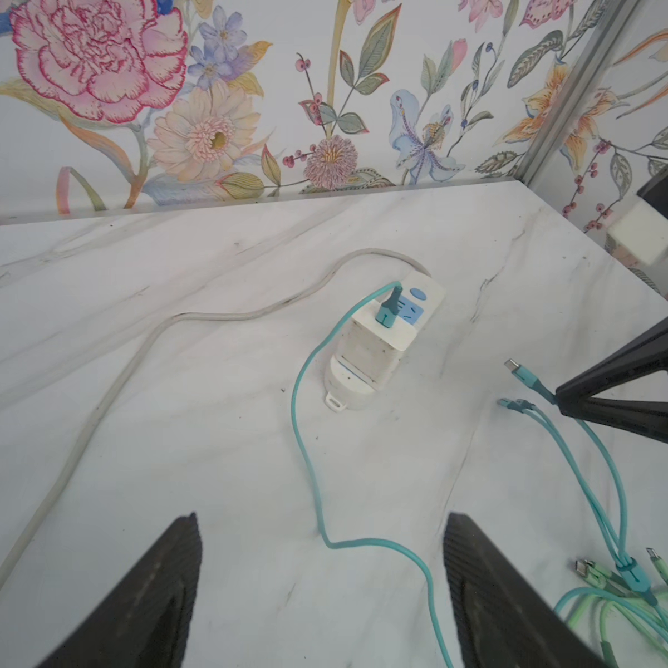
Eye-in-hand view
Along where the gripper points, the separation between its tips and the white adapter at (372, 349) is 20.3 centimetres.
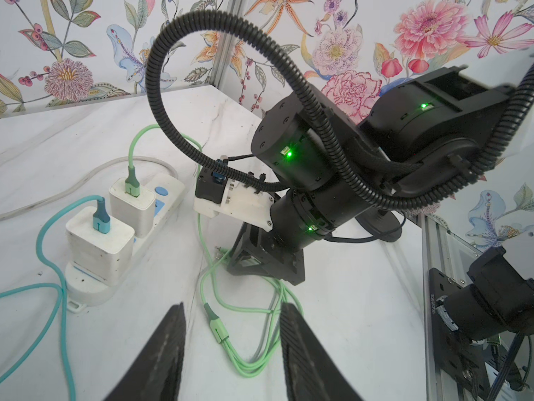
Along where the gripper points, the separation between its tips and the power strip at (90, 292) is 10.1 centimetres.
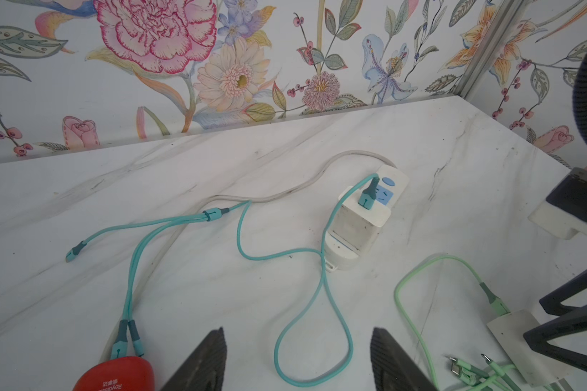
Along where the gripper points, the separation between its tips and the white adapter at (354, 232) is 16.2 centimetres.
